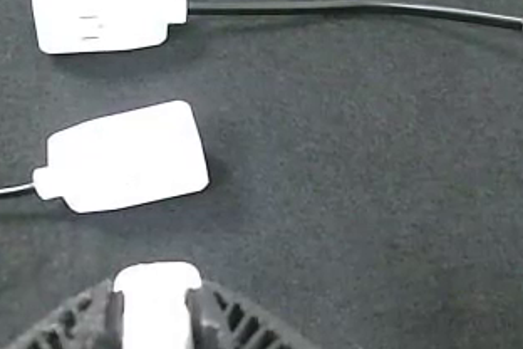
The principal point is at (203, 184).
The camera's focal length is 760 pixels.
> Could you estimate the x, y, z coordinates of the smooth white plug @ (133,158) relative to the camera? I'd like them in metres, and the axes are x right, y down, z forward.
(-0.022, -0.009, 0.239)
